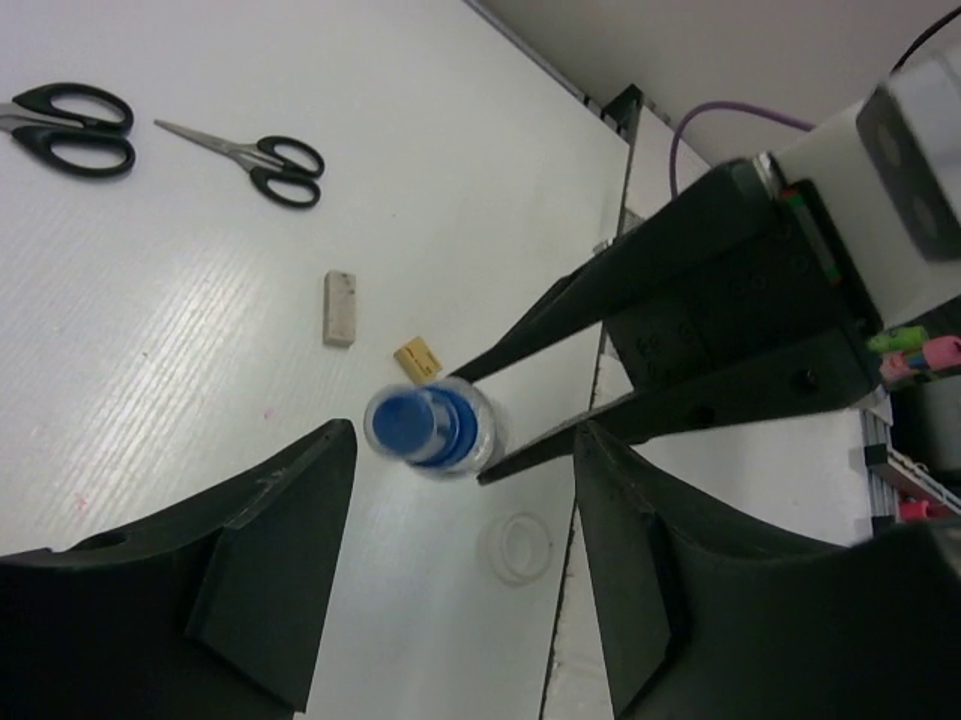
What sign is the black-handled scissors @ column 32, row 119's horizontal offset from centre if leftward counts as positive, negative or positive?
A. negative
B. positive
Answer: B.
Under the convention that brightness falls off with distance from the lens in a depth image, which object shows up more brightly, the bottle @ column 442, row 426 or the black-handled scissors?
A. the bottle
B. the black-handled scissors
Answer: A.
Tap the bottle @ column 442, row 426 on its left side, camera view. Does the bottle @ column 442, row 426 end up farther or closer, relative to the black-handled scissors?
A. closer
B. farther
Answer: B.
